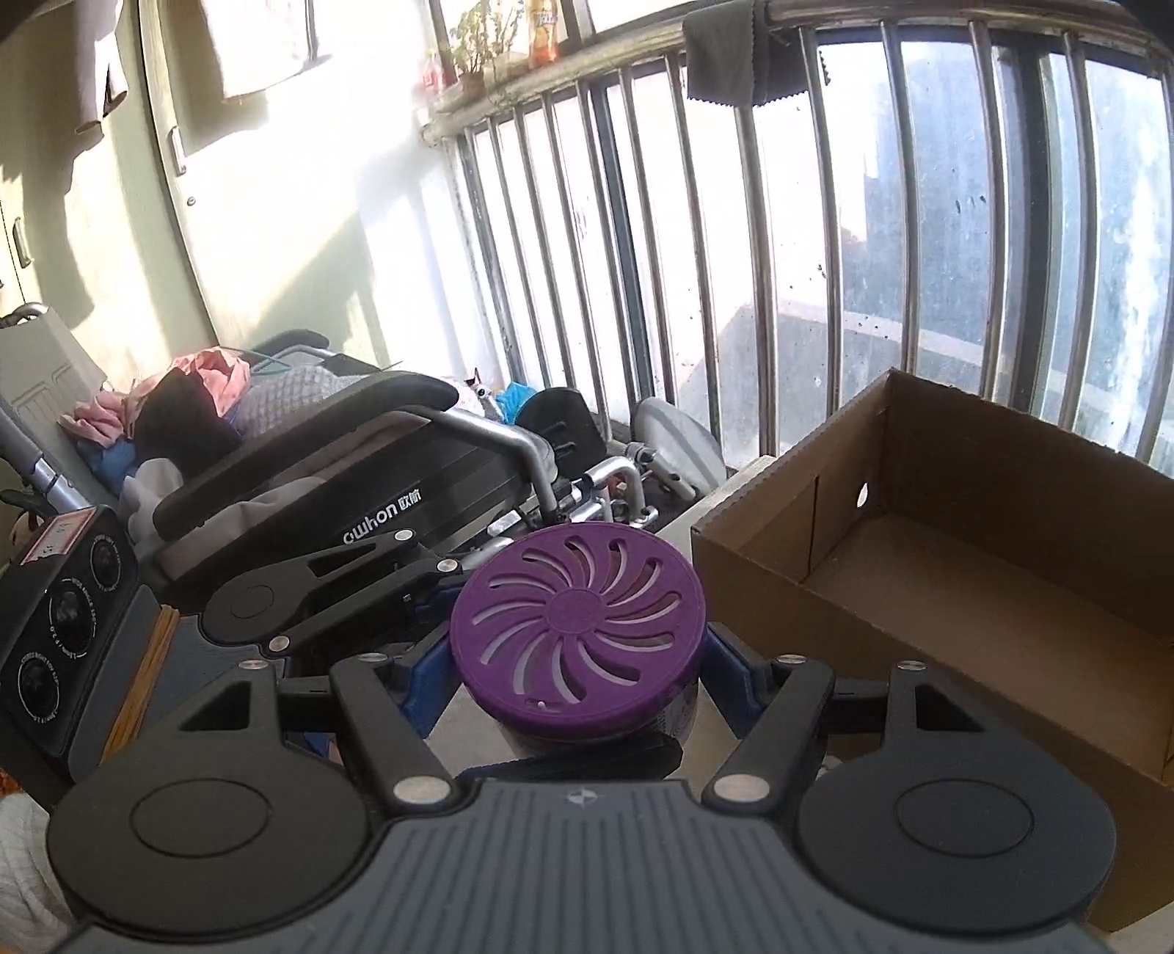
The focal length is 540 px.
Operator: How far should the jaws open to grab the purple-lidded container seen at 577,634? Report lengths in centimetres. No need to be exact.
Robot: 6 cm or so.
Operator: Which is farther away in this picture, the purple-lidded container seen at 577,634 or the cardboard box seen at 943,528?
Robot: The cardboard box is further.
